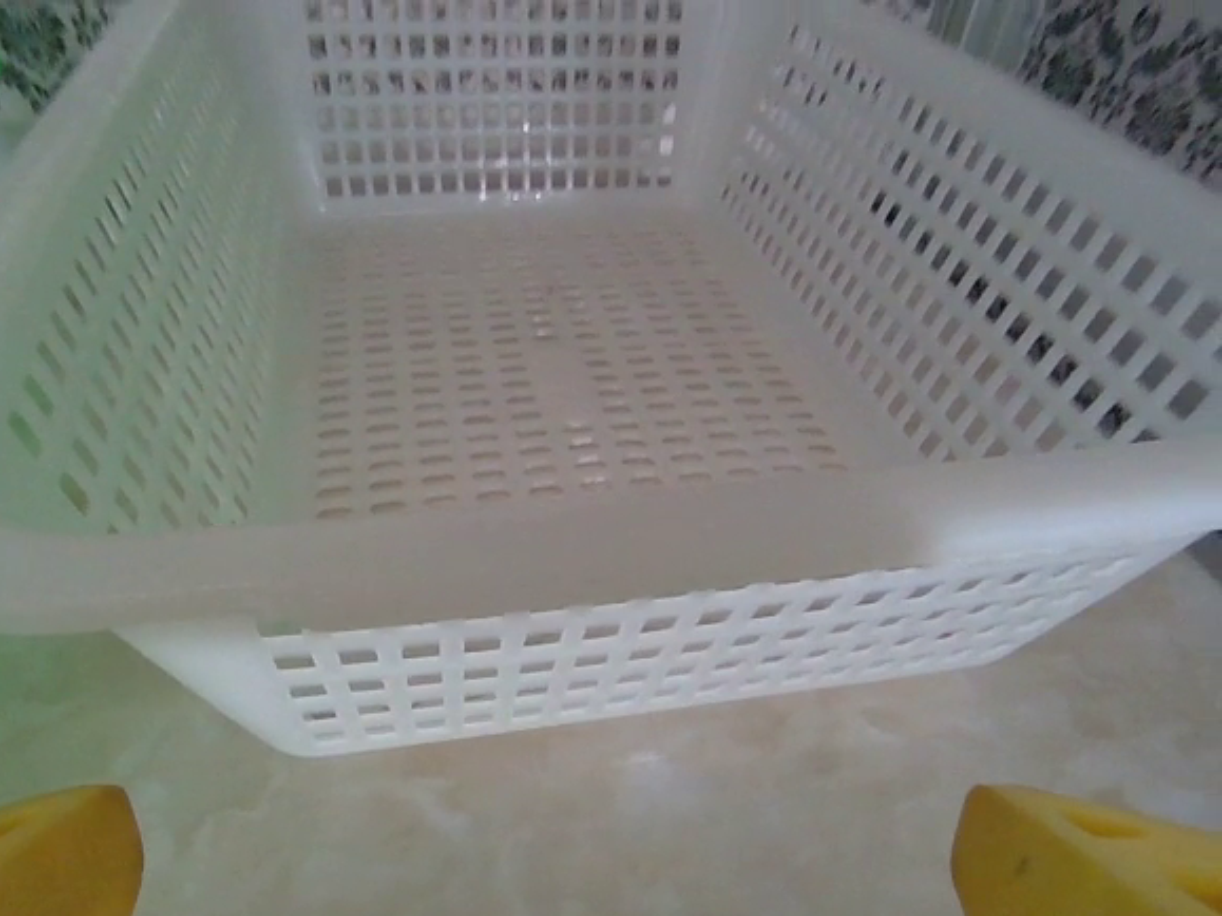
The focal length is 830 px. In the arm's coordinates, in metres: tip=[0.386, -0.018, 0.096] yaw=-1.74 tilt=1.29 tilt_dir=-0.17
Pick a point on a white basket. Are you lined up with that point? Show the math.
White basket: at (361, 326)
Spot straight below the gripper: below the image
Error right in the image ≈ -0.071 m
Error up in the image ≈ 0.243 m
Image right, in the arm's axes = (cos(yaw), sin(yaw)) = (cos(-1.74), sin(-1.74)) = (-0.168, -0.986)
Image up, in the arm's axes = (-sin(yaw), cos(yaw)) = (0.986, -0.168)
Move = error right × image right + error up × image up = -0.071 × (-0.168, -0.986) + 0.243 × (0.986, -0.168) = (0.252, 0.029) m
Target = tip + move = (0.386, -0.018) + (0.252, 0.029) = (0.638, 0.011) m
Distance to move = √(0.252² + 0.029²) = 0.254 m
Lined up (within 0.02 m)? 0.254 ≥ 0.02, so no
